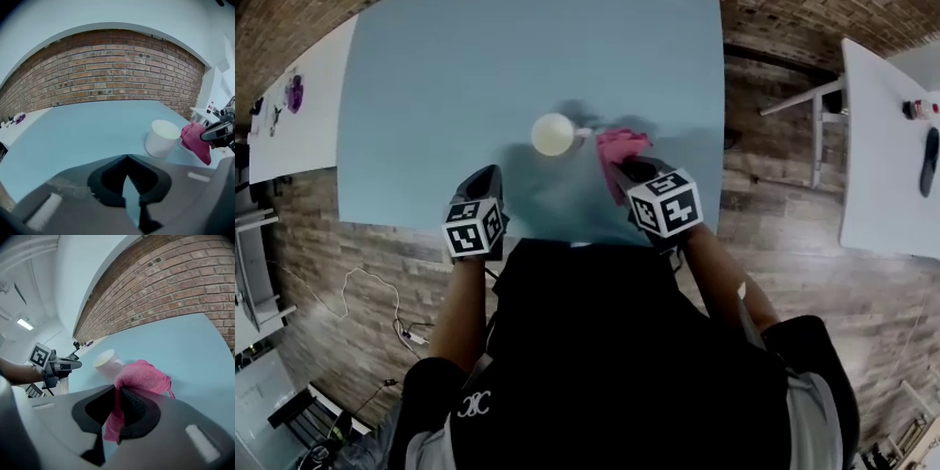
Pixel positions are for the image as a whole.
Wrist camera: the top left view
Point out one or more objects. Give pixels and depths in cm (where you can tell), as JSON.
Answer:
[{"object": "cloth", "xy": [196, 140]}, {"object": "mug", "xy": [162, 137], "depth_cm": 14.1}, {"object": "brick wall", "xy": [99, 69], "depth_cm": 51.4}]

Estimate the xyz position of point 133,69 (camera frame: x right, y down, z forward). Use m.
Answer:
(0.131, -0.422, 0.527)

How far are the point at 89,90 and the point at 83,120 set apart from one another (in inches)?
14.01

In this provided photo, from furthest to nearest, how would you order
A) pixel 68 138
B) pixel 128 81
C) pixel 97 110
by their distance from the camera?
pixel 128 81
pixel 97 110
pixel 68 138

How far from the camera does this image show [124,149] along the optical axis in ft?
0.696

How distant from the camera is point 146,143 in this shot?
0.199 m

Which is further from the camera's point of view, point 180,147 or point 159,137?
point 180,147

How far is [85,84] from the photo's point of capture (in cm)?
56.6

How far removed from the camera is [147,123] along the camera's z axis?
1.089 ft

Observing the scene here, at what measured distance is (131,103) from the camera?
56.8cm

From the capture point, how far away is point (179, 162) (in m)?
0.142

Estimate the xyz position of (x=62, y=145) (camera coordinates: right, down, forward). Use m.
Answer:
(-0.214, 0.105, 0.219)

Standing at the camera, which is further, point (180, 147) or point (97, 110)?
point (97, 110)

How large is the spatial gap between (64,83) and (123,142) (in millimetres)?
725

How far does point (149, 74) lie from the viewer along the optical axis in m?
0.546

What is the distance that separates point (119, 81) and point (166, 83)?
49.3 cm

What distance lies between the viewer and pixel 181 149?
18.1 cm

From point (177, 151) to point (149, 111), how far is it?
32.2 cm
